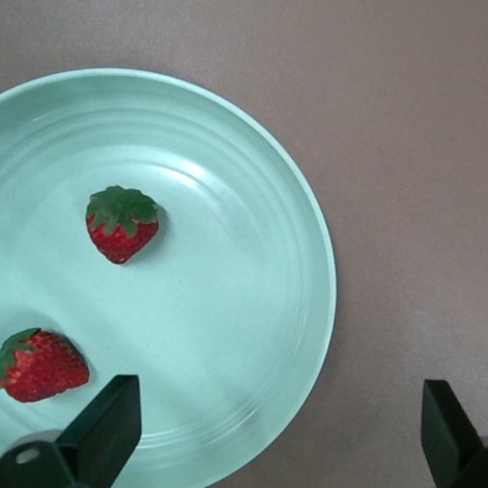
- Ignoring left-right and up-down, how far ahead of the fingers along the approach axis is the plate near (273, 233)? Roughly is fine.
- The plate near (273, 233): 0.08 metres.
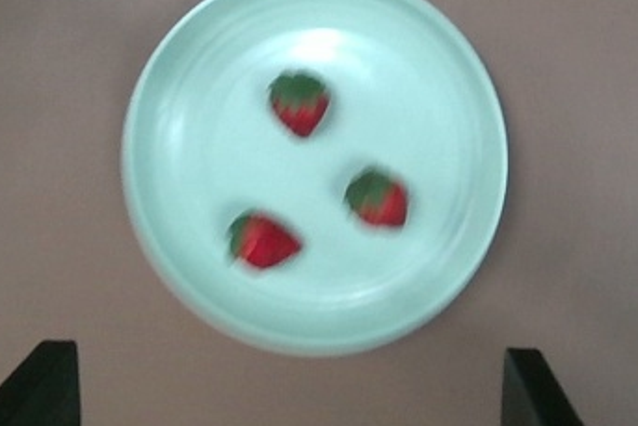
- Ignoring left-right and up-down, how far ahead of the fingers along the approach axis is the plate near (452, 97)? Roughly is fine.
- The plate near (452, 97): 0.22 metres.
